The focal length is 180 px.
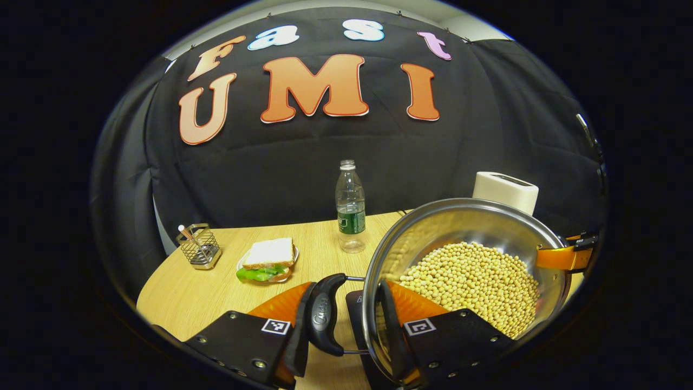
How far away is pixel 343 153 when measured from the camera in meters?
0.568

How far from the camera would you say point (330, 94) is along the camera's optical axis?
481 millimetres

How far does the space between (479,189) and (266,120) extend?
2.486ft

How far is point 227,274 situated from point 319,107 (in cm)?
60.1

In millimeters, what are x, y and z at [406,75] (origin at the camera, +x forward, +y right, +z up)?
(483, 233, 541)

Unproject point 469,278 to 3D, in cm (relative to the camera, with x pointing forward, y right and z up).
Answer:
(15.6, 15.7, -11.7)

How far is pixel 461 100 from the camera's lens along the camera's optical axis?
0.507 m

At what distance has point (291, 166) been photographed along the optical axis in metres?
0.558

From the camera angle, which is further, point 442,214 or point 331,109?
point 331,109

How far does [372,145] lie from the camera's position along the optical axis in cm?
57.2

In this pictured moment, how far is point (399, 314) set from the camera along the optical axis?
0.251ft

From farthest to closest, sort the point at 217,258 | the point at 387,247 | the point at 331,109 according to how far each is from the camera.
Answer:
the point at 331,109 > the point at 217,258 > the point at 387,247

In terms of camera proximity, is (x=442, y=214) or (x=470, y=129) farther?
(x=470, y=129)

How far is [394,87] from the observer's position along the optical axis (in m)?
0.498

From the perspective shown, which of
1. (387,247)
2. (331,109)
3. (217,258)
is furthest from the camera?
(331,109)

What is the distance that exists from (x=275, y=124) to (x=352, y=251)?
0.494 m

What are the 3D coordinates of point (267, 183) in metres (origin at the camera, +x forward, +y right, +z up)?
(0.569, -0.282, 0.059)

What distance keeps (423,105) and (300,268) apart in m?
0.726

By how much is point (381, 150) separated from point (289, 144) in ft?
1.043

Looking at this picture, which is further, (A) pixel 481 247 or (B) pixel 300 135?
(B) pixel 300 135

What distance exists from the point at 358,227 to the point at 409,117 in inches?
19.26

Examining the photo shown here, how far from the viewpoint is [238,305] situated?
0.208 m

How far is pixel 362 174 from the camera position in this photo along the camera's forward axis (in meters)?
0.611
